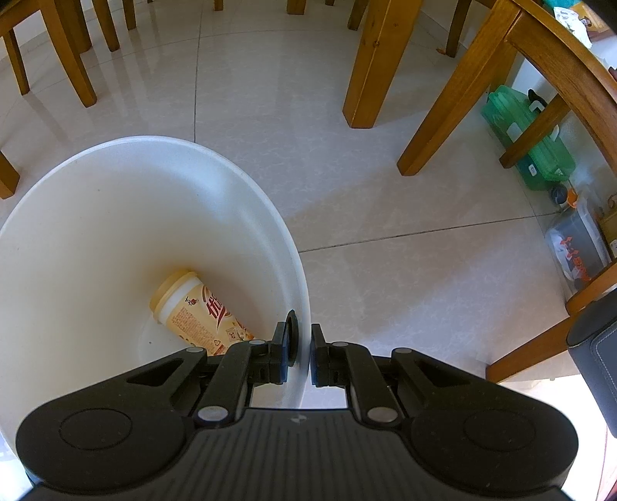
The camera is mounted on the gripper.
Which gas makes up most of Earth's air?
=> Nitrogen
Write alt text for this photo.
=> A black gripper holds the rim of a round white container with a cylindrical package inside, above a tiled floor with wooden furniture legs.
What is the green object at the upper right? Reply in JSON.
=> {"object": "plastic box"}
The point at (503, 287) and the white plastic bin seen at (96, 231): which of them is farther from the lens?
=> Of the pair the point at (503, 287) and the white plastic bin seen at (96, 231), the one farther out is the point at (503, 287).
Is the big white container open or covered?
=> Open at the top
